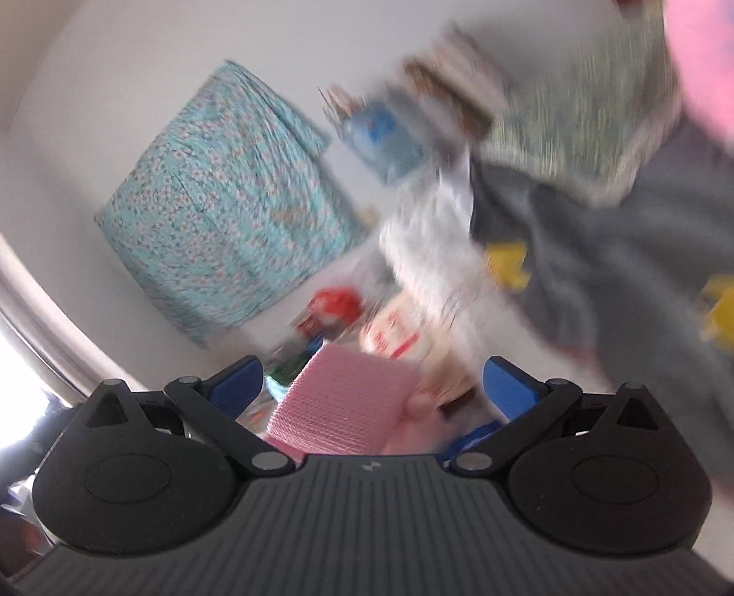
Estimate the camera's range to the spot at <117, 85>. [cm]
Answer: It's roughly 130.0 centimeters from the lens.
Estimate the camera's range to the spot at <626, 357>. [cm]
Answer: It's roughly 16.1 centimeters from the lens.
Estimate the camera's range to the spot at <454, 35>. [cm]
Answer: It's roughly 122.6 centimeters from the lens.
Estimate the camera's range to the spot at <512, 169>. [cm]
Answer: It's roughly 40.1 centimeters from the lens.
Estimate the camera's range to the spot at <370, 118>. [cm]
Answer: It's roughly 137.2 centimeters from the lens.
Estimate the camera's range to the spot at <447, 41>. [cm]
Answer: It's roughly 123.7 centimeters from the lens.
